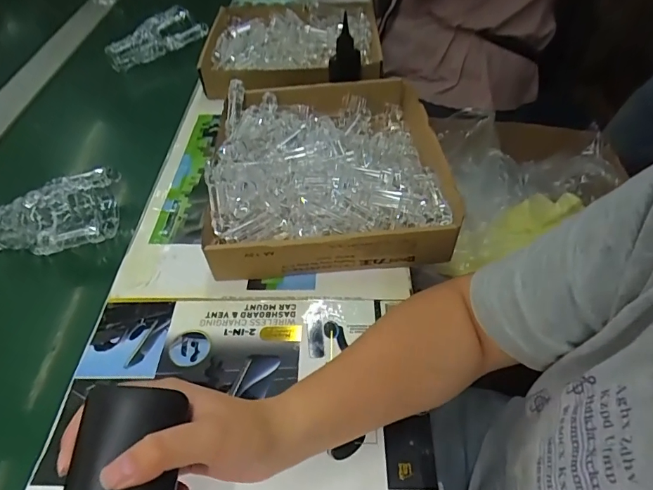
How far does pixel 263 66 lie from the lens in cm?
74.0

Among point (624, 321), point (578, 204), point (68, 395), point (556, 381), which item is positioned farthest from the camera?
point (578, 204)

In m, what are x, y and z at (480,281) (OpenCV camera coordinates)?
(0.129, 0.031, 0.373)

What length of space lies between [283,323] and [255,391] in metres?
0.07

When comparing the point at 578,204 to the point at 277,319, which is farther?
the point at 578,204

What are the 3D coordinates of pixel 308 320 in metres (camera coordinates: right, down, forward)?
(-0.019, 0.079, 0.461)

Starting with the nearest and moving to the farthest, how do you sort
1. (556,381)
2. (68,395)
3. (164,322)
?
(556,381) → (68,395) → (164,322)

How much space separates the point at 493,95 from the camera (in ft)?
3.01

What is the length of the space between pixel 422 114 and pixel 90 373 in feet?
1.67

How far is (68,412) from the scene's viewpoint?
40.9cm

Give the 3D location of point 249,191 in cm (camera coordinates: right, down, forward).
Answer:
(-8.8, -6.0, 49.7)

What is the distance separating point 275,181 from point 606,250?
36.3 centimetres

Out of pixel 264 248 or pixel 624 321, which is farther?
pixel 264 248

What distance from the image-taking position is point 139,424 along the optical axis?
0.779ft

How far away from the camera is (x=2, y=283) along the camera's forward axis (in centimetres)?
55.1

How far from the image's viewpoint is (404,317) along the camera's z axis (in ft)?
1.24

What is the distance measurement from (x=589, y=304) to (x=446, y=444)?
11.11 inches

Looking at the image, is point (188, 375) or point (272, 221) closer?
point (188, 375)

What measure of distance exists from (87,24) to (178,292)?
1.04 meters

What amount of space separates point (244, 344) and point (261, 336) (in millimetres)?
19

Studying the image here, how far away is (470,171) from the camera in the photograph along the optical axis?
82.6 cm

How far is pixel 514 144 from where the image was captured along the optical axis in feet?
2.50

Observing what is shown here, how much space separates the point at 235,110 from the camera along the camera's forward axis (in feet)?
2.12
